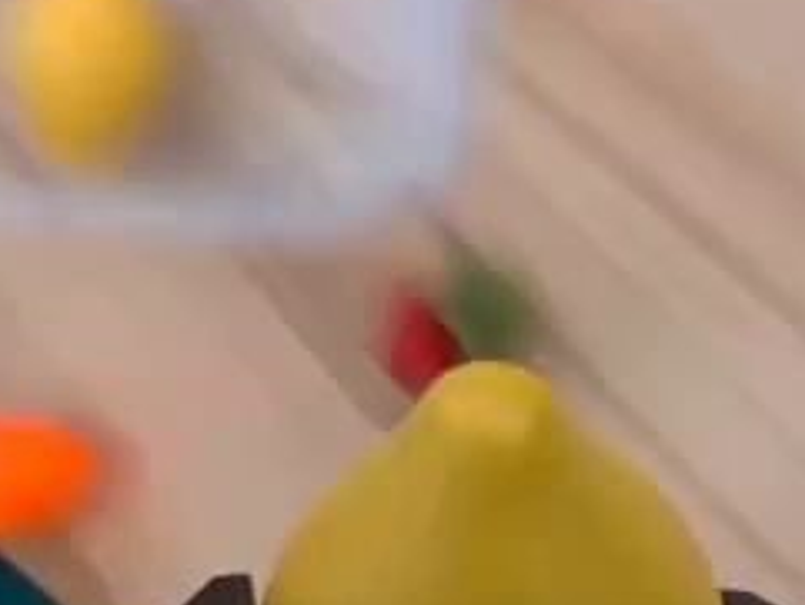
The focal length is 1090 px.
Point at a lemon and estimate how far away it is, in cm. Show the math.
Pixel: (91, 55)
Edges: (11, 86), (164, 20)
Apparent span = sqrt((164 - 11)**2 + (86 - 20)**2) = 167 px
Real span ~ 4.7 cm
Distance from the camera = focal length * real span / apparent span = 1090 * 4.7 / 167 = 30.7 cm
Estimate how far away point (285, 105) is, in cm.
30.4
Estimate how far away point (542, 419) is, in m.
0.081
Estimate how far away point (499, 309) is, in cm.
26.2
